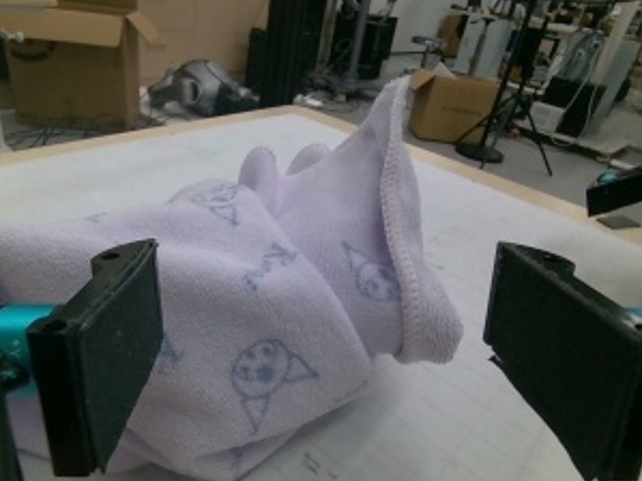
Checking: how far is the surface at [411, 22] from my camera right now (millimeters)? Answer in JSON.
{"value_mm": 4223}
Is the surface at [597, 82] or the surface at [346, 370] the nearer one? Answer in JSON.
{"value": "surface at [346, 370]"}
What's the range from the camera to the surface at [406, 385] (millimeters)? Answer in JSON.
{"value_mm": 233}
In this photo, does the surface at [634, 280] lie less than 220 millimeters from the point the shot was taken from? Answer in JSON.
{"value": false}
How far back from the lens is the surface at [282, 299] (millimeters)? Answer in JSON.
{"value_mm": 153}
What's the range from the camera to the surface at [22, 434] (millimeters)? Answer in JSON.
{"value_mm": 157}
